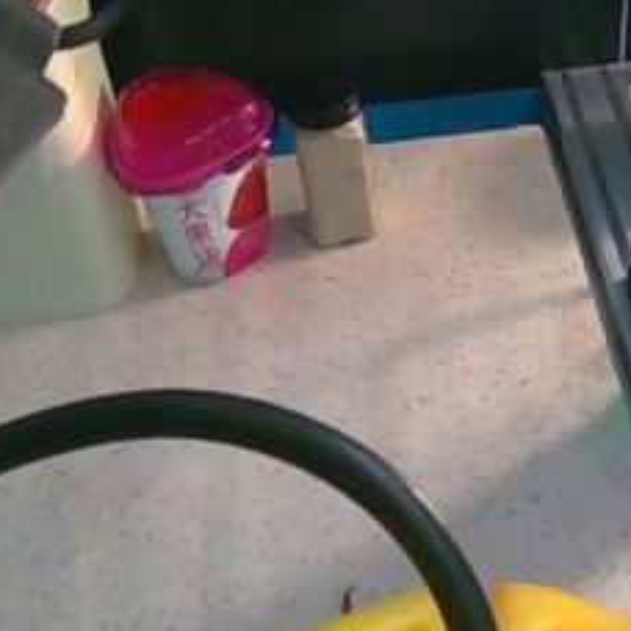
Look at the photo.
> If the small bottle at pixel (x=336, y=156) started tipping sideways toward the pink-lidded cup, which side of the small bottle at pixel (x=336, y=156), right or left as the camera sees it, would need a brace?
Left
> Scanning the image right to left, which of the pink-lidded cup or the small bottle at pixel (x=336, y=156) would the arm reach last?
The pink-lidded cup
